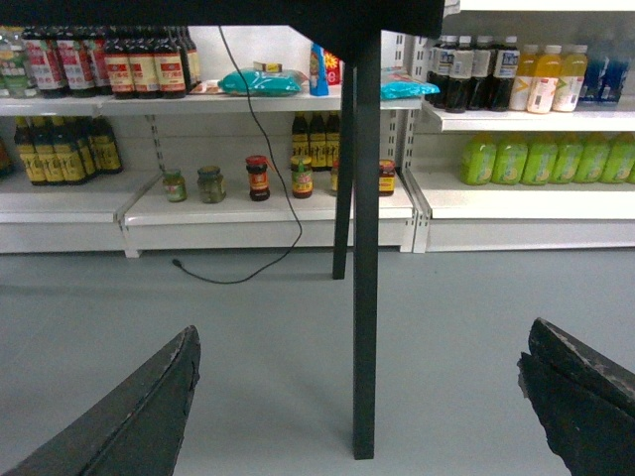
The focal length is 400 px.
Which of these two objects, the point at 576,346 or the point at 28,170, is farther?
the point at 28,170

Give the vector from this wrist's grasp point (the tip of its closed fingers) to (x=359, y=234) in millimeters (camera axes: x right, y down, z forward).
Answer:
(43, -40, 485)

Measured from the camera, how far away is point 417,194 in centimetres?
138.7

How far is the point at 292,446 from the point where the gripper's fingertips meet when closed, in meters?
0.745

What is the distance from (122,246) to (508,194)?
1.297 m

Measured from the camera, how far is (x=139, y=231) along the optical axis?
4.160 feet

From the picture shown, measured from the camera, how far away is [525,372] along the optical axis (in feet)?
0.326

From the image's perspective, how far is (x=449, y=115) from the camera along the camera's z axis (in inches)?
46.81

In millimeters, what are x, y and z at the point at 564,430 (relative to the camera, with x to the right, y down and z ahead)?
(52, 40, 85)

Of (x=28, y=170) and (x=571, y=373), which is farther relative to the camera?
(x=28, y=170)

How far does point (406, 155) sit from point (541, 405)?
1.532 metres

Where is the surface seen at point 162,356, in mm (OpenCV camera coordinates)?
(-35, 24, 86)

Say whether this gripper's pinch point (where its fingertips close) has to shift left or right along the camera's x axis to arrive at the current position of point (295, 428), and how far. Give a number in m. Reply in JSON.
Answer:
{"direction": "left", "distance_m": 0.066}

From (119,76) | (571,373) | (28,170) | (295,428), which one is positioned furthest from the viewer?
(28,170)

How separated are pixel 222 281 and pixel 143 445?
1.183 metres

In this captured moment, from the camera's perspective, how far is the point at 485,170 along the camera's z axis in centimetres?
137.2

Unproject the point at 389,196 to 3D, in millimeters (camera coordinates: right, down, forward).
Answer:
(215, -162, 1308)

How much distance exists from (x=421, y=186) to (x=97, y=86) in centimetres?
108.7

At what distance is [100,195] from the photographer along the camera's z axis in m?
1.340

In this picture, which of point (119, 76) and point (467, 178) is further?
point (467, 178)

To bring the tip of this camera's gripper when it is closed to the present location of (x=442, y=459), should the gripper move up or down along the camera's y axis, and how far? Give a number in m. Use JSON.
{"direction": "down", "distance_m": 0.371}

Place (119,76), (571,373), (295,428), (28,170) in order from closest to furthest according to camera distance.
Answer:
(571,373) < (295,428) < (119,76) < (28,170)

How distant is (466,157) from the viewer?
137.4cm

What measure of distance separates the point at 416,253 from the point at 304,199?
42.1 centimetres

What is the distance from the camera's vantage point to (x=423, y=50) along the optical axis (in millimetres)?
1373

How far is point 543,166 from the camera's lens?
1359 millimetres
